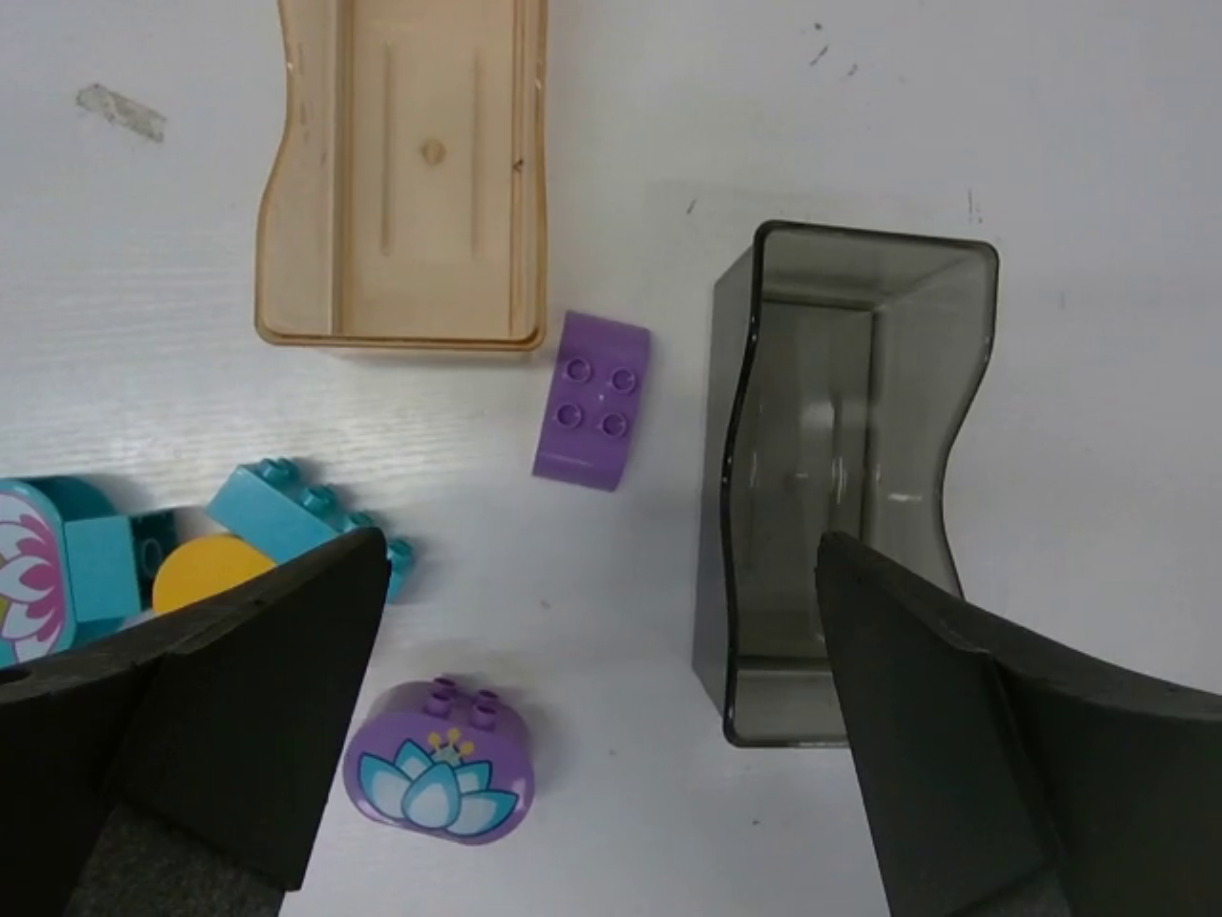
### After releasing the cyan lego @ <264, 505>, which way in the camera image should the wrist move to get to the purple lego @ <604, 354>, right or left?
Right

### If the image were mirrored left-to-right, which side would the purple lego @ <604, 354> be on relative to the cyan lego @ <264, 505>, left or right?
Left

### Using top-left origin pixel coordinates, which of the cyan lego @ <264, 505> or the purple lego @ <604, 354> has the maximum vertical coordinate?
The cyan lego

